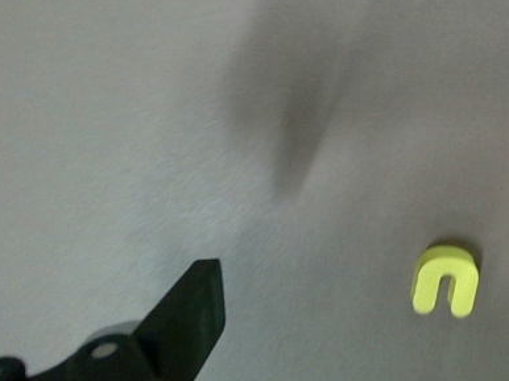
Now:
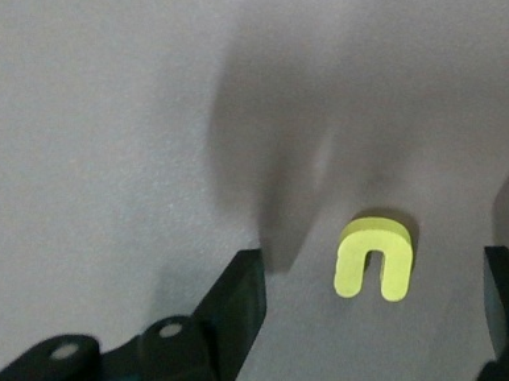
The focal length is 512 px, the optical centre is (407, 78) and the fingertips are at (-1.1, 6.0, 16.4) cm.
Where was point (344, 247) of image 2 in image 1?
[423, 272]
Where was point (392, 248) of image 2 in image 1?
[462, 272]
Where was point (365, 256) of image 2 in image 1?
[440, 279]
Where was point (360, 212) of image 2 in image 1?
[435, 241]
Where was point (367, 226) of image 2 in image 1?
[442, 254]
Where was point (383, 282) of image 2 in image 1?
[453, 301]
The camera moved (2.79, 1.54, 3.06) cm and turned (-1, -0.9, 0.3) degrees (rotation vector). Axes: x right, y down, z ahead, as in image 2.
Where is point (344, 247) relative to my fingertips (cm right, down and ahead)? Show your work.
Match in image 1: (423, 272)
Lens distortion: small
With the camera's turn undone = (423, 272) rotated by (1, 0.9, -0.3) degrees = (432, 262)
Parallax in x = 432 - 344 = 88 px
Pixels from centre = 432 - 407 = 25 px
Depth = (focal length * move right - pixels from centre * move ahead) / parallax = (512 * 2.79 - 25 * 3.06) / 88 = (1428.48 - 76.5) / 88 = 1351.98 / 88 = 15.4 cm
Right of the camera = (x - centre x) * depth / focal length = (344 - 407) * 15.4 / 512 = -1.9 cm
Down from the camera = (y - centre y) * depth / focal length = (247 - 78) * 15.4 / 512 = 5.1 cm
Offset = (right, down, depth) - fingertips = (-1.9, 5.1, 15.4) - (-1.1, 6.0, 16.4) = (-0.8, -0.9, -1.0) cm
Between the fingers? maybe
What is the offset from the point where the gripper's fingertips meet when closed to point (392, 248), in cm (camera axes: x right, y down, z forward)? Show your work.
Match in image 1: (462, 272)
Lens distortion: small
With the camera's turn undone = (462, 272) rotated by (1, 0.9, -0.3) degrees = (471, 262)
Parallax in x = 471 - 392 = 79 px
Pixels from centre = 471 - 407 = 64 px
Depth = (focal length * move right - pixels from centre * move ahead) / parallax = (512 * 2.79 - 64 * 3.06) / 79 = (1428.48 - 195.84) / 79 = 1232.64 / 79 = 15.6 cm
Right of the camera = (x - centre x) * depth / focal length = (392 - 407) * 15.6 / 512 = -0.5 cm
Down from the camera = (y - centre y) * depth / focal length = (248 - 78) * 15.6 / 512 = 5.2 cm
Offset = (right, down, depth) - fingertips = (-0.5, 5.2, 15.6) - (-1.1, 6.0, 16.4) = (0.6, -0.8, -0.8) cm
Between the fingers? yes
